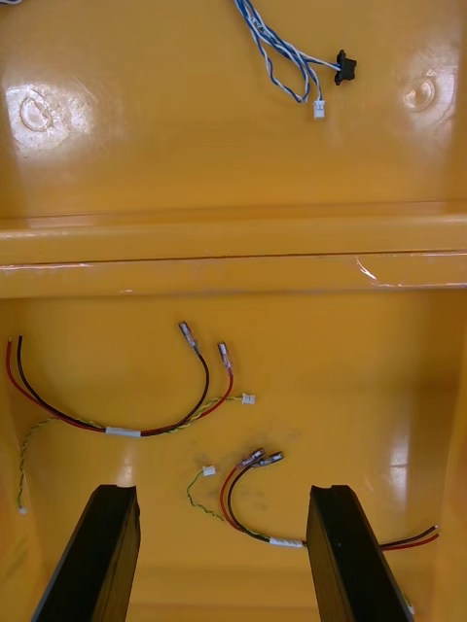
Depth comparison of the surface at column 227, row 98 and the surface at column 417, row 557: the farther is the surface at column 417, row 557.
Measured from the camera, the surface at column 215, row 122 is 21.0 cm away.
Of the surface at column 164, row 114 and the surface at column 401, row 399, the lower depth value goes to the surface at column 164, row 114.
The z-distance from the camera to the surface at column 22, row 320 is 24.6 cm.
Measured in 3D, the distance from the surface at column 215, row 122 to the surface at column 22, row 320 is 17.0 cm.
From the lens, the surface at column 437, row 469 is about 26.2 cm away.
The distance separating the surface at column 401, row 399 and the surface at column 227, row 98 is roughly 21.1 cm.
